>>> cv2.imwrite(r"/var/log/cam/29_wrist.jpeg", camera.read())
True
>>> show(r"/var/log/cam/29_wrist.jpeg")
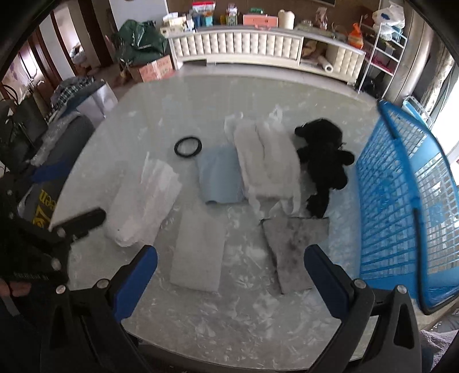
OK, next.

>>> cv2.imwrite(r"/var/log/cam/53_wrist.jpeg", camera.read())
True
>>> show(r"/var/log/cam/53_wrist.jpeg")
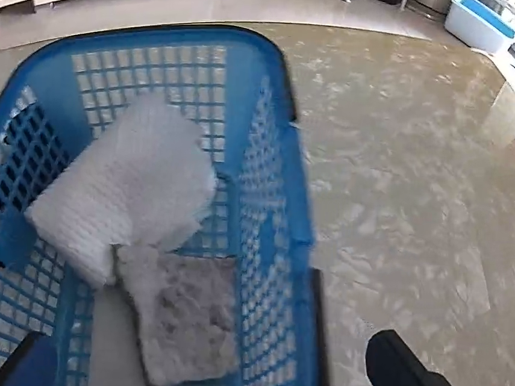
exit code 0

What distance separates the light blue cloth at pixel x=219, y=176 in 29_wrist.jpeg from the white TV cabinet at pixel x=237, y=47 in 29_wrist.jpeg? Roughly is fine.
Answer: About 148 cm
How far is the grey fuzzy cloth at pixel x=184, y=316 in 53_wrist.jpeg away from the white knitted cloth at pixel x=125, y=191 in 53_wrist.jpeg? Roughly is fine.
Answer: About 10 cm
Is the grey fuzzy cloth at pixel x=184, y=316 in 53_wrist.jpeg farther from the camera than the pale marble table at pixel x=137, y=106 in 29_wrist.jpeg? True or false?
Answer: False
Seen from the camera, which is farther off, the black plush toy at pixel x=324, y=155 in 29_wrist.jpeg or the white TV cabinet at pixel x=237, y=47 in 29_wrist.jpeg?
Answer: The white TV cabinet
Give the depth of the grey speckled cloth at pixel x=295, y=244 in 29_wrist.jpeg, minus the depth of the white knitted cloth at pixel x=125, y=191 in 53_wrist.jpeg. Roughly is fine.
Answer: -5 cm
